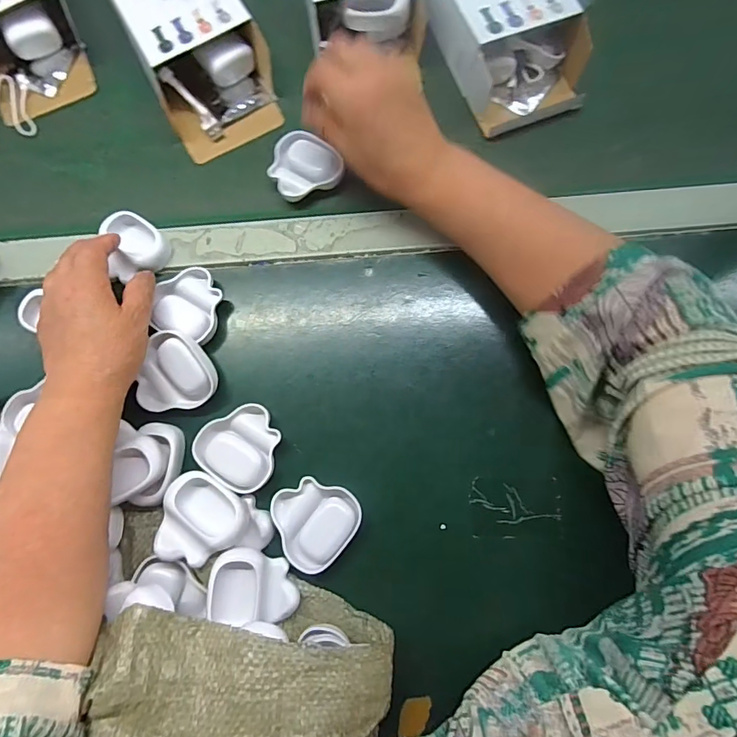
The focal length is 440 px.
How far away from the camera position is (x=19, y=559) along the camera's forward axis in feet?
0.818

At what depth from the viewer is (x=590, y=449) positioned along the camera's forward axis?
0.335m

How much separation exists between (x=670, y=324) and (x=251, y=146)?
37.6cm

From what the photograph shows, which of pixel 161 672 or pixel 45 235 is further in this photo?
pixel 45 235

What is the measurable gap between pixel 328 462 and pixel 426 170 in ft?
0.771

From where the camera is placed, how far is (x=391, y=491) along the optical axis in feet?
1.128

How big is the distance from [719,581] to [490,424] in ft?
0.583

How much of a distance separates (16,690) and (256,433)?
0.620ft

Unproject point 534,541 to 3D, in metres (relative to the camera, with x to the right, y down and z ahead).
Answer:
(0.126, 0.131, 0.335)

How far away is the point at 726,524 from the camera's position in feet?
0.656

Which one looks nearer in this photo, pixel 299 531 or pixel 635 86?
pixel 299 531

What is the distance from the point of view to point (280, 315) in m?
0.375

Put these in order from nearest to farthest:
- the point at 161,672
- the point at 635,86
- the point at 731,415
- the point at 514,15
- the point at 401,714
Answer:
the point at 731,415 → the point at 161,672 → the point at 401,714 → the point at 514,15 → the point at 635,86

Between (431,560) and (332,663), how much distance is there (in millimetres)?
99

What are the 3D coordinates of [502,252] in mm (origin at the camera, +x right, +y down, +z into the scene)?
(99, -86, 330)

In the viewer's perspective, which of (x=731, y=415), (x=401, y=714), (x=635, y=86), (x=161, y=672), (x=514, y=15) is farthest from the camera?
(x=635, y=86)

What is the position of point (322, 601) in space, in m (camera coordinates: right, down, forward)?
(-0.034, 0.172, 0.326)

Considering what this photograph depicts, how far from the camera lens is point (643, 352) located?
0.934 feet

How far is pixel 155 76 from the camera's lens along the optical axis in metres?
0.391

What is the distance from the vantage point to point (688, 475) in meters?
0.225

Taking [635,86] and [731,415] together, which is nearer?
[731,415]

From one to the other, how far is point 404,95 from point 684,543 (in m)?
0.326

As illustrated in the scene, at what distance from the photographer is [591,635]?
0.851 ft
